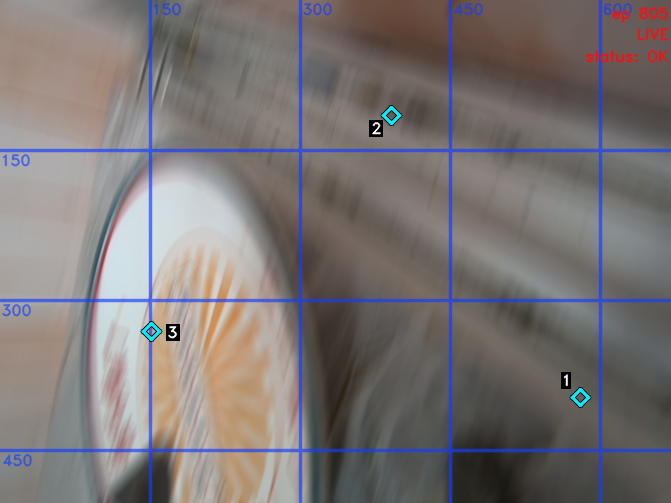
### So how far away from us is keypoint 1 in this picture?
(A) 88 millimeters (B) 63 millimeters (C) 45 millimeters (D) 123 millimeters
A

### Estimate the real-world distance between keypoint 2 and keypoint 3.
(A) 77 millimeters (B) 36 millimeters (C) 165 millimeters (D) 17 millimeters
C

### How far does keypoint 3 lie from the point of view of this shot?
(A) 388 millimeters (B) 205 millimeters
B

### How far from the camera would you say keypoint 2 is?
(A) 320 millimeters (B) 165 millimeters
B

